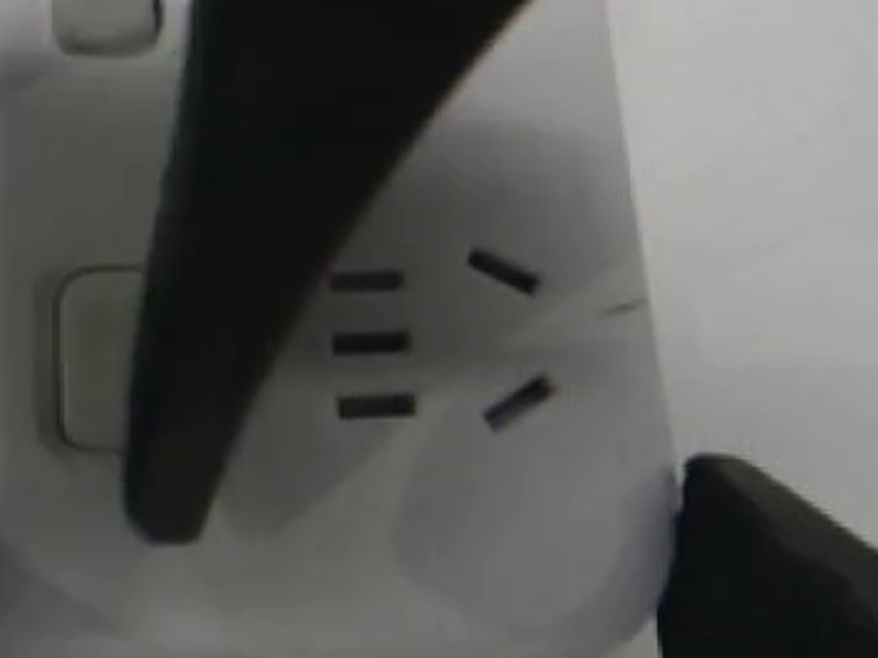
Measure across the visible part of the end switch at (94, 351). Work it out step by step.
True size ≈ 1.8 cm
Endpoints: (87, 450), (100, 270)
Size in the image = sqrt((100 - 87)^2 + (450 - 270)^2) = 180 px
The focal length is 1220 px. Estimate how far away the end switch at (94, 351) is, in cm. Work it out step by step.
Distance from the camera = focal length * true size / size in the image = 1220 * 1.8 / 180 = 12.2 cm
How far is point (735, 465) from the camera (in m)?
0.117
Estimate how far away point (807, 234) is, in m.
0.164
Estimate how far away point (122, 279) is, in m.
0.120
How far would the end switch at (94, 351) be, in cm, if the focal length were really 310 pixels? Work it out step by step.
Distance from the camera = focal length * true size / size in the image = 310 * 1.8 / 180 = 3.1 cm
